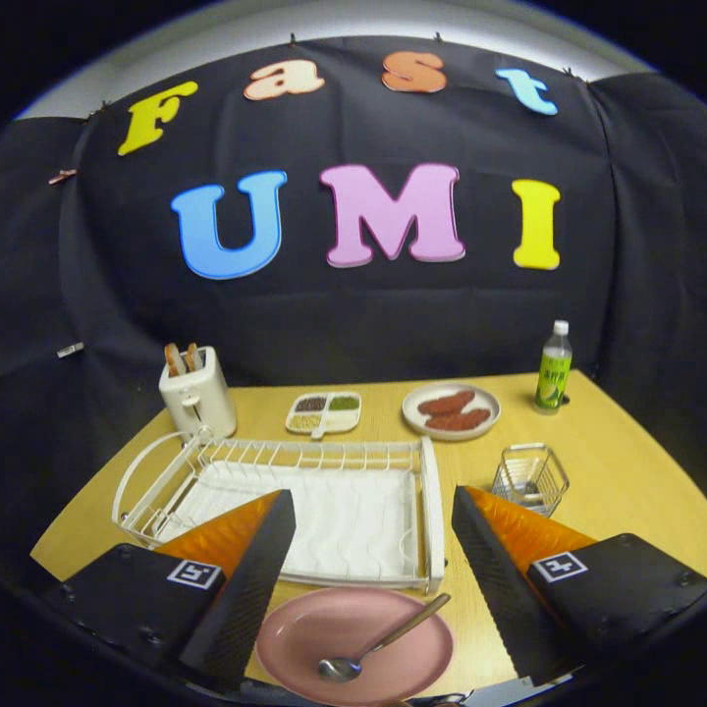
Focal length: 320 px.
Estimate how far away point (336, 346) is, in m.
0.815
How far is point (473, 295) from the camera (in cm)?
79.3
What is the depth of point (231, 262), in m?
0.701
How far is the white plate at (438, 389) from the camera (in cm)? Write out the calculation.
Actual span ≈ 20.0 cm
Edge pixels: (402, 411), (500, 411)
Span in pixels = 500 - 402 = 98 px
Depth = focal length × actual span / span in pixels = 320 × 20.0 / 98 = 65.3 cm
